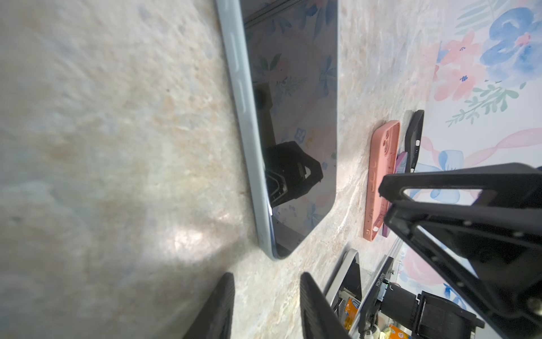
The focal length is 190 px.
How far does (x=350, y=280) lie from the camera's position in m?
0.227

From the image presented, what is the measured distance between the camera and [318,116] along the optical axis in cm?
12.0

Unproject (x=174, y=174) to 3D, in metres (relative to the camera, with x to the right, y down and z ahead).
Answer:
(-0.033, 0.000, 0.069)

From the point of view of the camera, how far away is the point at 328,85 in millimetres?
121

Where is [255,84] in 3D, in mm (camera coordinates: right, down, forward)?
(-5, -34, 77)

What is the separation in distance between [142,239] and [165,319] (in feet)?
0.117

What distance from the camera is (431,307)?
344mm

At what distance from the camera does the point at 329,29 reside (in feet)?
0.358

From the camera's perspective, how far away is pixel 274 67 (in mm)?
85

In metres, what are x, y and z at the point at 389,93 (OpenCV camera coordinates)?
(0.154, -0.094, 0.236)

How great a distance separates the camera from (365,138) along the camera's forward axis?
0.667ft

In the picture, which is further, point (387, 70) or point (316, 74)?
point (387, 70)

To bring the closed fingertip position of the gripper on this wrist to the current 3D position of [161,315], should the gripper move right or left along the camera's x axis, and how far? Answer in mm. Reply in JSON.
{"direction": "left", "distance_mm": 41}

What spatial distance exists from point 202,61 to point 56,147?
4.8 cm

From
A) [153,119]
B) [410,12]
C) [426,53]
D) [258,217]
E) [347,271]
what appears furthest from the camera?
[426,53]

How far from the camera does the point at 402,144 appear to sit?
13.74 inches

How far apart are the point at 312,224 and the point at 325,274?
9.1 cm

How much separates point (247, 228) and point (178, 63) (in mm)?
74

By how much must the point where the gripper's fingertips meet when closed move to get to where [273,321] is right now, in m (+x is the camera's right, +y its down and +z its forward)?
(0.006, 0.048, 0.042)

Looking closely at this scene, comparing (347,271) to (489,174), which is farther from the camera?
(347,271)

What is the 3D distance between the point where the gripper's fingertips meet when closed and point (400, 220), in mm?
85

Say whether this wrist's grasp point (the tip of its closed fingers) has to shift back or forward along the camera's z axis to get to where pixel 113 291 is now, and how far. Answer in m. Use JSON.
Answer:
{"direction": "back", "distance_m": 0.033}

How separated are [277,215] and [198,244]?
0.041 m

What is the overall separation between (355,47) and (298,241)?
0.480 ft

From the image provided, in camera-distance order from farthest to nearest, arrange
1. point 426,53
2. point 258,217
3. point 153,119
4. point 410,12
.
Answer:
point 426,53, point 410,12, point 258,217, point 153,119

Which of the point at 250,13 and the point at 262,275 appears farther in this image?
the point at 262,275

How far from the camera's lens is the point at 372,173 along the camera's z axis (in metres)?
0.229
